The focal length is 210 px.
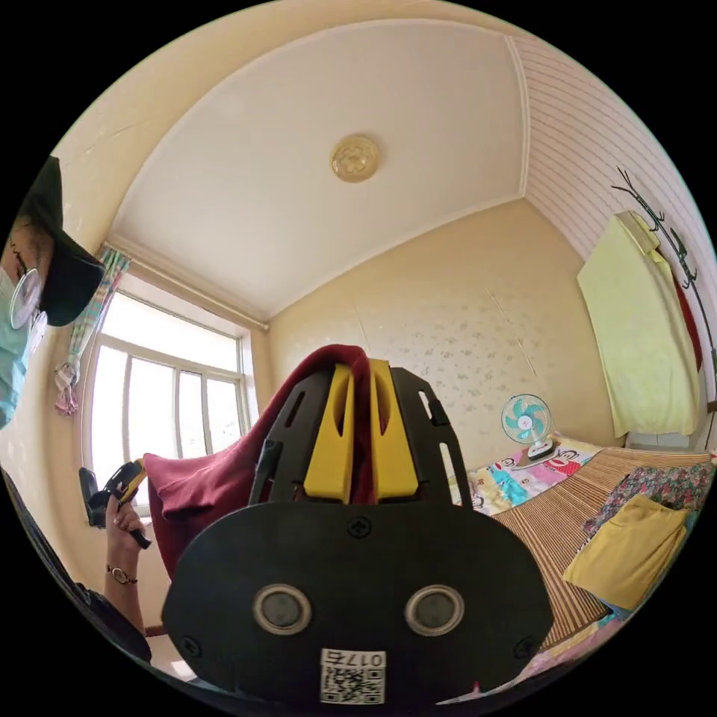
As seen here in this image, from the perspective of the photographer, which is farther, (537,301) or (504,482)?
(537,301)

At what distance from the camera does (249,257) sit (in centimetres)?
191.2

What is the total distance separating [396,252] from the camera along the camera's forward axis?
6.977ft

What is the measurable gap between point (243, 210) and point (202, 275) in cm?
90.6

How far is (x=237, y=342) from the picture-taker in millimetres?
2504

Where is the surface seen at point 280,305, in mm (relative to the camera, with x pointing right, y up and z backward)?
(-1051, 832, -2757)

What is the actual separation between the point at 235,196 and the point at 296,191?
1.788 ft

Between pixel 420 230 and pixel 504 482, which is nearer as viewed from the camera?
pixel 504 482

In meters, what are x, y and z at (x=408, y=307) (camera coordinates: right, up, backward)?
(0.511, 0.556, -1.927)

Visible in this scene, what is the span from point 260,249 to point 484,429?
2689 mm

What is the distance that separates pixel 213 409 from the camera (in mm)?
1819

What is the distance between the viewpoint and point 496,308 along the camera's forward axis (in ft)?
5.139

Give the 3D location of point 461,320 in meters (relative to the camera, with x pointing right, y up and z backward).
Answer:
(0.932, 0.400, -1.691)

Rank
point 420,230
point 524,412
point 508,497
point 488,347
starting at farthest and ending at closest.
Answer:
point 420,230, point 488,347, point 524,412, point 508,497

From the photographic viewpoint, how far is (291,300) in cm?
271.8

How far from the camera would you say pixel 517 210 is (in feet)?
5.127

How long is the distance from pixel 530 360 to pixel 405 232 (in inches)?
72.90

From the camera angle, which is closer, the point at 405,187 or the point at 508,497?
the point at 508,497

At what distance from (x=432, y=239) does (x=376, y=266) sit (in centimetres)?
70.0

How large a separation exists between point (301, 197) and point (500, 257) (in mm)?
1962

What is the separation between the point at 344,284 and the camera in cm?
234.8

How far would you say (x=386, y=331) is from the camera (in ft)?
6.470

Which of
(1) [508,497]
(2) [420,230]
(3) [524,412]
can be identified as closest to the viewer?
(1) [508,497]
